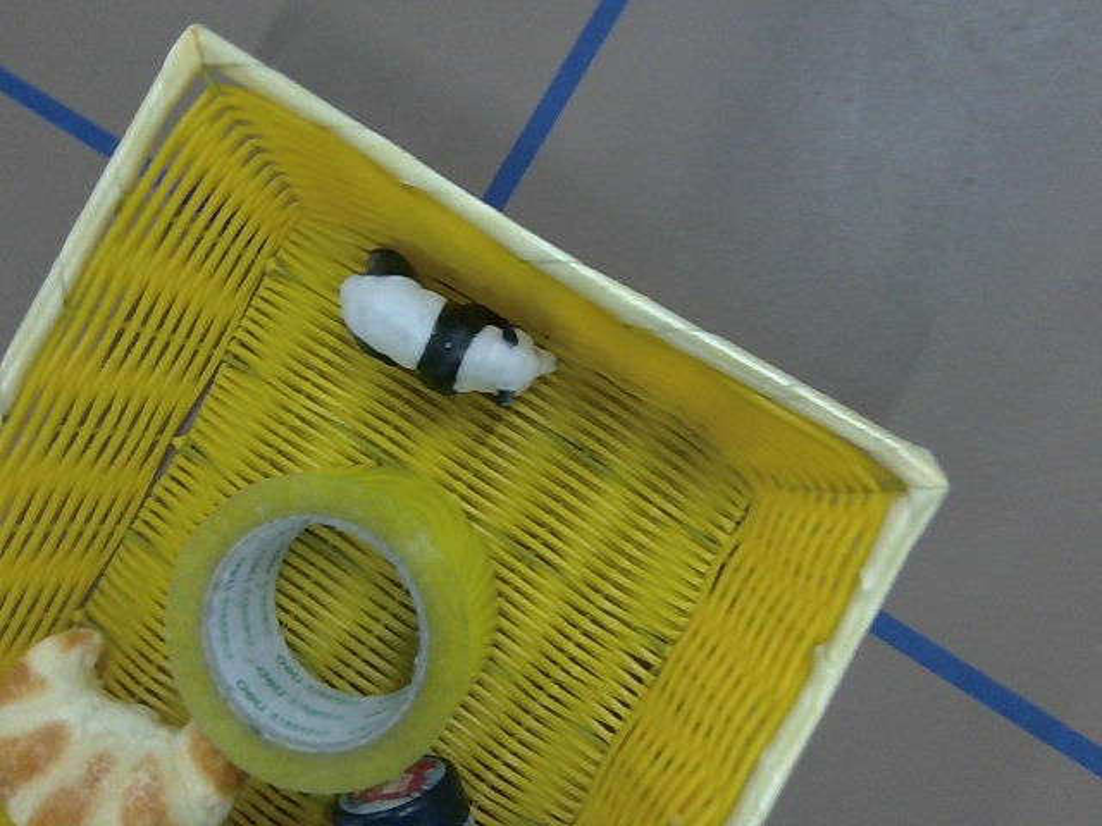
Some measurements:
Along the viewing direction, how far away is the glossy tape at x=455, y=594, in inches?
Somewhere near 11 in.
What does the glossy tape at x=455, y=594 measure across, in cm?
About 12 cm, judging by the image.
